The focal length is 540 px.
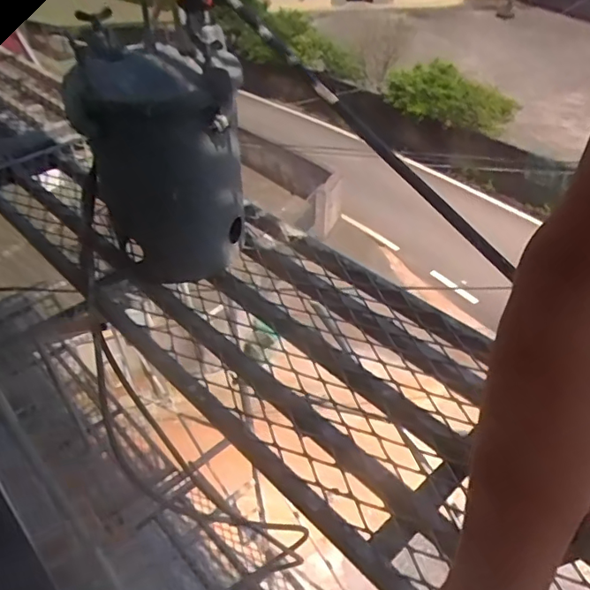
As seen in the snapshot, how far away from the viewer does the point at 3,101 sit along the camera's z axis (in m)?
2.07

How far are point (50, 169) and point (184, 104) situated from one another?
954 millimetres

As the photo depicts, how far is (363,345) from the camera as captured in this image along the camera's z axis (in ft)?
2.82

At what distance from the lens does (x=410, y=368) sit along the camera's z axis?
2.684 feet

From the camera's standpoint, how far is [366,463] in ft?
2.27

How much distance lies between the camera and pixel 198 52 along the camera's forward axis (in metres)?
0.90

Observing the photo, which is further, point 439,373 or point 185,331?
point 185,331

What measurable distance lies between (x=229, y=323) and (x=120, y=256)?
334mm

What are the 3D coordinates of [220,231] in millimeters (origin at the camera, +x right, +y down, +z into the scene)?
(-137, -116, 993)

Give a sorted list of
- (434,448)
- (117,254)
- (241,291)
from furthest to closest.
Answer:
(117,254) > (241,291) > (434,448)

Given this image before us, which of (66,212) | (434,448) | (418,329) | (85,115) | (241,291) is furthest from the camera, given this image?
(66,212)

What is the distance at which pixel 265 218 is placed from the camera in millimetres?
1160

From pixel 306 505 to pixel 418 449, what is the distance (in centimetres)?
17.2

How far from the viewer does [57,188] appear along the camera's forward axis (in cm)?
161.3

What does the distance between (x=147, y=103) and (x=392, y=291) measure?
0.51 m

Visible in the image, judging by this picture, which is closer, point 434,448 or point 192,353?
point 434,448

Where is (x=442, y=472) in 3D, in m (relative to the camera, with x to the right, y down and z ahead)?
(0.190, 0.230, 0.696)

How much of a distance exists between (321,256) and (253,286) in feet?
0.48

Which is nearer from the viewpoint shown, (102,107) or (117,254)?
(102,107)

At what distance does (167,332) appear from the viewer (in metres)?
0.90

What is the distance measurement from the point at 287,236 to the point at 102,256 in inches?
15.13

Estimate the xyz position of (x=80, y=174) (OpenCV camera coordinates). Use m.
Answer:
(-0.567, -0.319, 1.429)

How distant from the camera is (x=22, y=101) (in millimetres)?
2099
